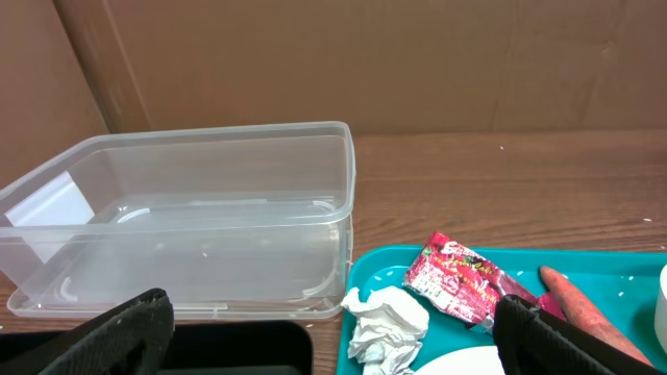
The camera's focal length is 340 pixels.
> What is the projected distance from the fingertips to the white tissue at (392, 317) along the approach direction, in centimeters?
10.9 cm ahead.
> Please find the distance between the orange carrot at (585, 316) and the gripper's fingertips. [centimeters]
The fingertips are 24.9 cm from the orange carrot at (585, 316).
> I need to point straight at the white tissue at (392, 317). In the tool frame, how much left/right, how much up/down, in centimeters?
The in-plane displacement from the gripper axis to the white tissue at (392, 317) amounts to 4.3 cm right and 12.0 cm down.
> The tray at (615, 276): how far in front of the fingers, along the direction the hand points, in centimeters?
Still 16.6 cm.
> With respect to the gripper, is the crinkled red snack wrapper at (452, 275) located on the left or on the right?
Confirmed: right.
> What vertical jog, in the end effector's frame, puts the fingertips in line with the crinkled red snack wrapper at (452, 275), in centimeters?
The gripper's vertical error to the crinkled red snack wrapper at (452, 275), expressed in its own frame, is 12.4 cm down.
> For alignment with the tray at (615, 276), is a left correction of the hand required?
Nope
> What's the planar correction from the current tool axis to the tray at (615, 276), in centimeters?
The in-plane displacement from the gripper axis to the tray at (615, 276) amounts to 25.4 cm right and 13.2 cm down.
